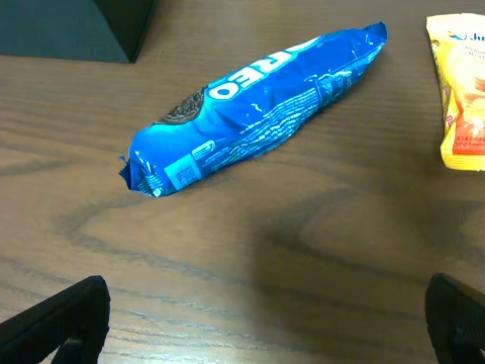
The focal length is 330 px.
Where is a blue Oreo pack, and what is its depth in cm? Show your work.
Position in the image: (232, 121)
Endpoints: (122, 175), (383, 45)
Size in pixels = sqrt((383 - 122)^2 + (175 - 45)^2) = 292 px
Actual size ≈ 17.3 cm
Distance from the camera = focal length * actual size / size in pixels = 330 * 17.3 / 292 = 19.6 cm
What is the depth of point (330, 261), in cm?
19.2
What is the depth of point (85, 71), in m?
0.258
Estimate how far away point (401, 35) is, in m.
0.254
